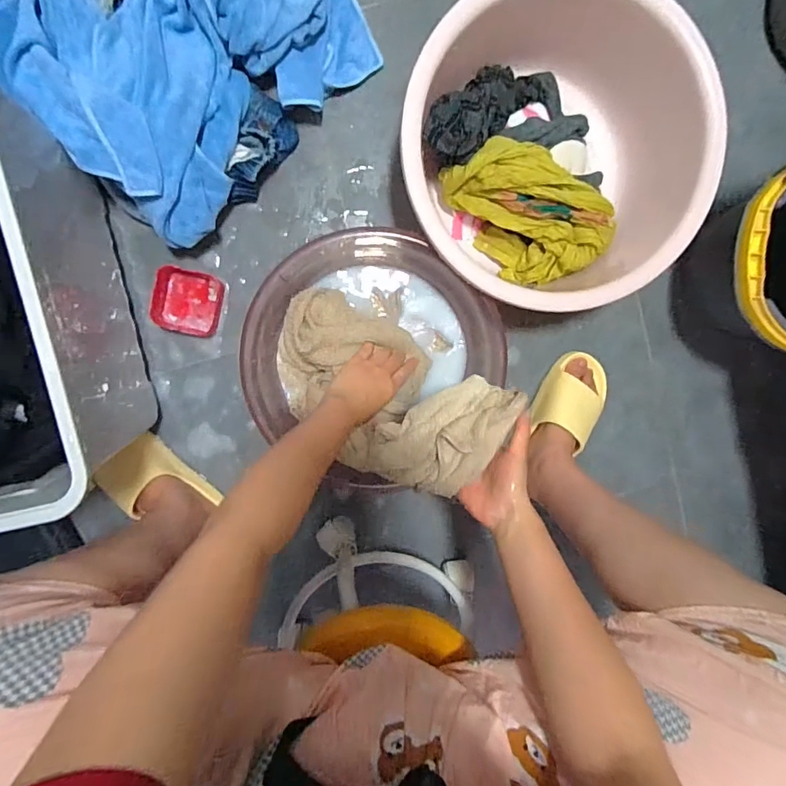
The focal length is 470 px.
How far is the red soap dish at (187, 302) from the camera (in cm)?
70.8
